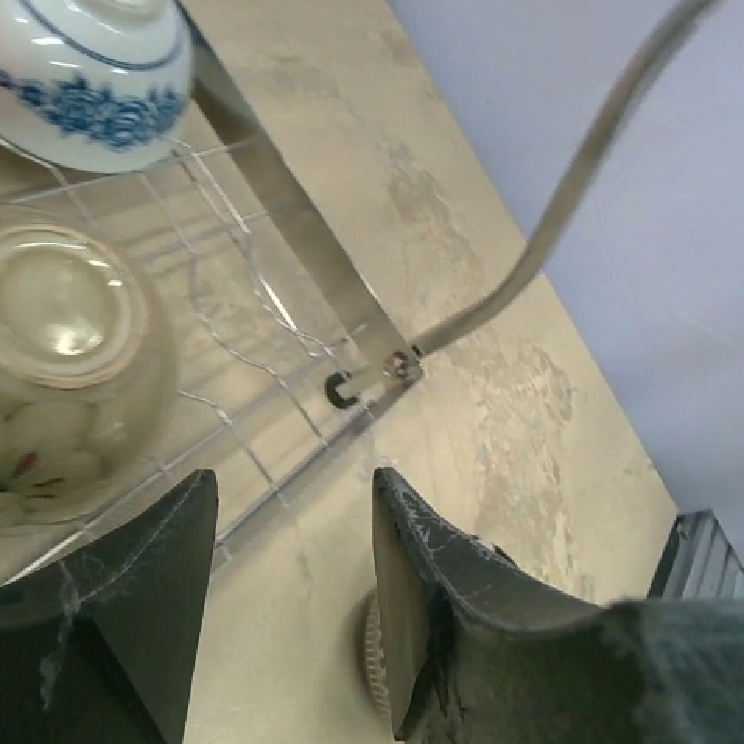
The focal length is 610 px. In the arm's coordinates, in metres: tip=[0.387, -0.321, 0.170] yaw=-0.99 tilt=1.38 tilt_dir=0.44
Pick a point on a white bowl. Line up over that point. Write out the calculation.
White bowl: at (80, 81)
Spot straight below the gripper: (94, 579)
Offset right in the image ≈ -0.067 m
Offset up in the image ≈ 0.165 m
Image right, in the arm's axes = (cos(yaw), sin(yaw)) = (cos(-0.99), sin(-0.99)) = (0.549, -0.836)
Image up, in the arm's axes = (-sin(yaw), cos(yaw)) = (0.836, 0.549)
Move = offset right × image right + offset up × image up = -0.067 × (0.549, -0.836) + 0.165 × (0.836, 0.549) = (0.101, 0.147) m
Target = tip + move = (0.387, -0.321) + (0.101, 0.147) = (0.488, -0.174) m
Length of the move = √(0.101² + 0.147²) = 0.178 m
Lined up already (within 0.02 m)? 0.178 ≥ 0.02, so no
